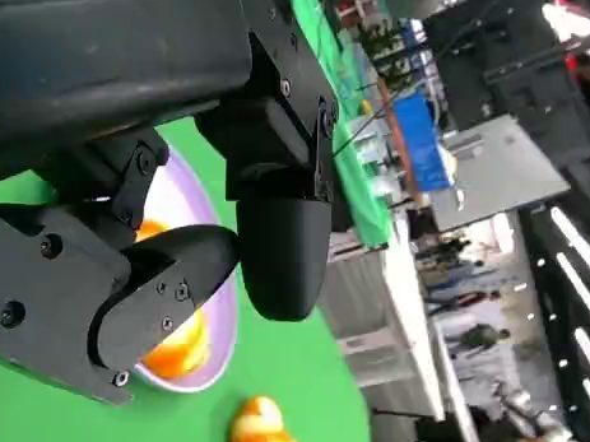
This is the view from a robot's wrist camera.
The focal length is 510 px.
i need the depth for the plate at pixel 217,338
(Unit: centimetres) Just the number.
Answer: 39.6
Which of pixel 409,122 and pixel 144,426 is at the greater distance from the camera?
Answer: pixel 409,122
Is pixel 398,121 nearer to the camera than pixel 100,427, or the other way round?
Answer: pixel 100,427
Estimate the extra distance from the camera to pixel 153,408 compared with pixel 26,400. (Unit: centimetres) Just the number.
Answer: 8.8
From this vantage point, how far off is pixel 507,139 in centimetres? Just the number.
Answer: 164.2
